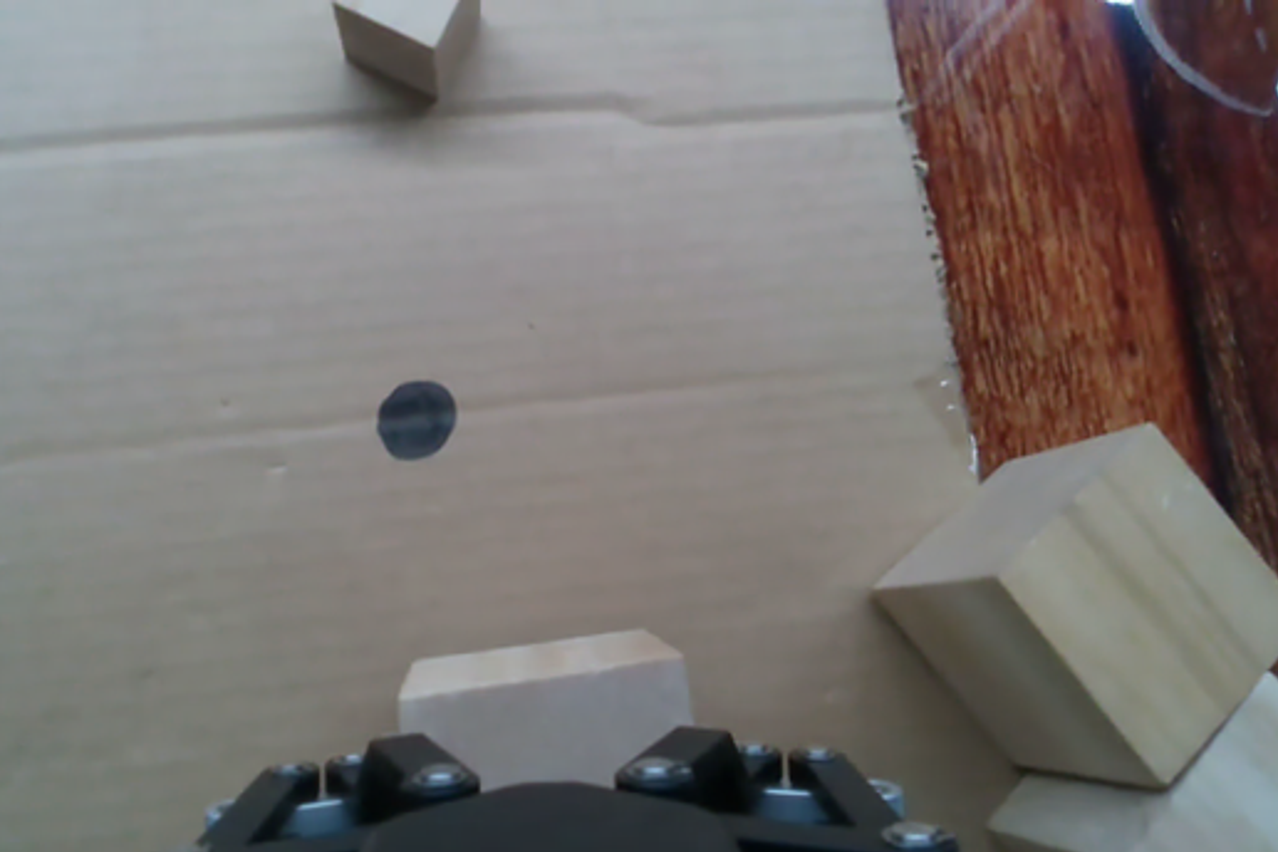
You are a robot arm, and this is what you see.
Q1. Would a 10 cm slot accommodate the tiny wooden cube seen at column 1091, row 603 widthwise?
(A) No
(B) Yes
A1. (B)

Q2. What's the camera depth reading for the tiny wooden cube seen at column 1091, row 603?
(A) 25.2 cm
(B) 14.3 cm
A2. (A)

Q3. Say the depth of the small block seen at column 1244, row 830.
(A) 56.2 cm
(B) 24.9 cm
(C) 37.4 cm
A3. (B)

